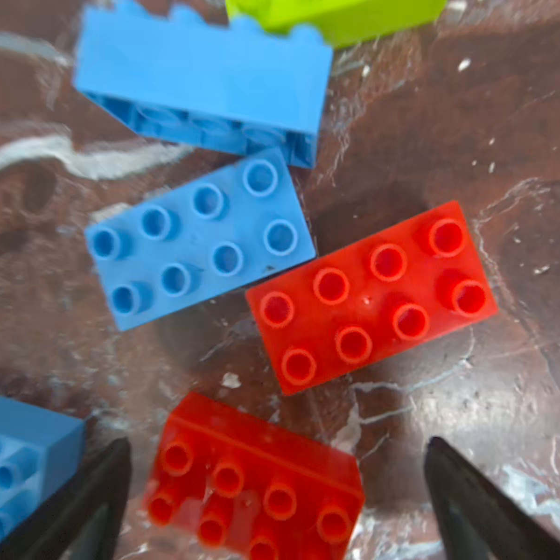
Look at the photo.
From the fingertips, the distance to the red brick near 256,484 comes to 1 centimetre.
